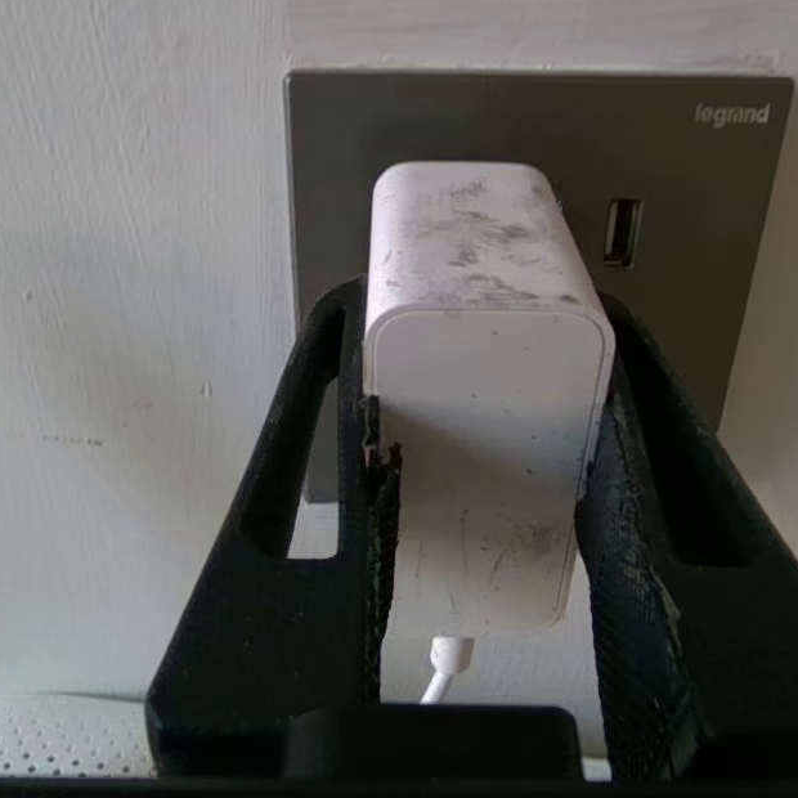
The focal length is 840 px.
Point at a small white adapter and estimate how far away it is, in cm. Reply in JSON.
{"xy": [487, 388], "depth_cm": 10.3}
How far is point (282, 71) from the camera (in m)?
0.154
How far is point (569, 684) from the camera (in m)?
0.219
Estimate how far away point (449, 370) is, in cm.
10.2
